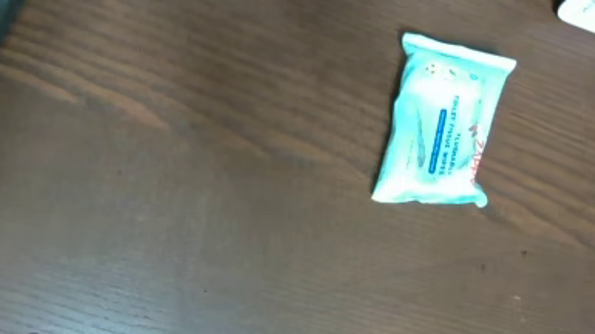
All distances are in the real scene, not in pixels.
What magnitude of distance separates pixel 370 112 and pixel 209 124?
122 mm

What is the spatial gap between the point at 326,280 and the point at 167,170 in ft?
0.454

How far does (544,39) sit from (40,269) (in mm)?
432

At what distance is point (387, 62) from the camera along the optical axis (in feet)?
1.298

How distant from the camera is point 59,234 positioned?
1.068 ft

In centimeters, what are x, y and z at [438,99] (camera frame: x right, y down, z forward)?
(10.1, -4.8, 36.6)

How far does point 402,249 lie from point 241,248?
0.403 ft

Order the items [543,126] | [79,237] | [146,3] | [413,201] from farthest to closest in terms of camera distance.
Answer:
[543,126] > [413,201] > [146,3] > [79,237]

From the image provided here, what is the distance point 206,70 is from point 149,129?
0.192 ft

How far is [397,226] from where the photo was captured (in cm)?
38.3

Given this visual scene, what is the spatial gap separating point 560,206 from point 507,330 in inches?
4.43

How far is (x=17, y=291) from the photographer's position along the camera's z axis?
0.315m

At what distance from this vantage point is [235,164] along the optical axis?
359 mm

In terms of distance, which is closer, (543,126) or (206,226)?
(206,226)

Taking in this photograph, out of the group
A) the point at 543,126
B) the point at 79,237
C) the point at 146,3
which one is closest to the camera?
the point at 79,237

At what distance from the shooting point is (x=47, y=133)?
13.03 inches

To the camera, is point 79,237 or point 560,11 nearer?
point 79,237

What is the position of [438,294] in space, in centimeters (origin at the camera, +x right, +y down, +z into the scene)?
(10.8, 9.8, 38.4)

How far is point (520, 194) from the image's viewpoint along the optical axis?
0.411m

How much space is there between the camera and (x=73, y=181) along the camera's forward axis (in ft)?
1.087

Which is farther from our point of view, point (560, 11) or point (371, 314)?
point (560, 11)

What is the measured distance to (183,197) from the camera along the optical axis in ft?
1.139

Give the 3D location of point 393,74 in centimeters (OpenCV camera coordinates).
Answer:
(7.5, -7.1, 39.6)
